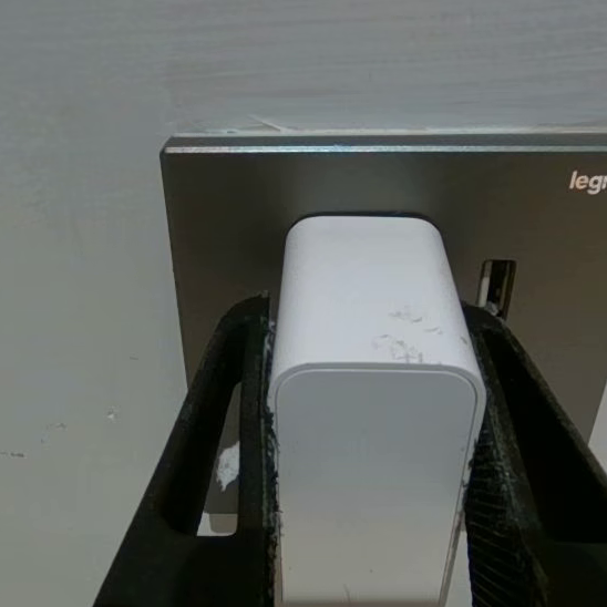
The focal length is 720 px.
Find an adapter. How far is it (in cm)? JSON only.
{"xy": [376, 411], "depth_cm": 9.8}
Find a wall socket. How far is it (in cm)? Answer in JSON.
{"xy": [563, 243], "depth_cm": 13.9}
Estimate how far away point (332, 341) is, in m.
0.10
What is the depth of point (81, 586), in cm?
21.0
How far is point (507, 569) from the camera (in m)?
0.09
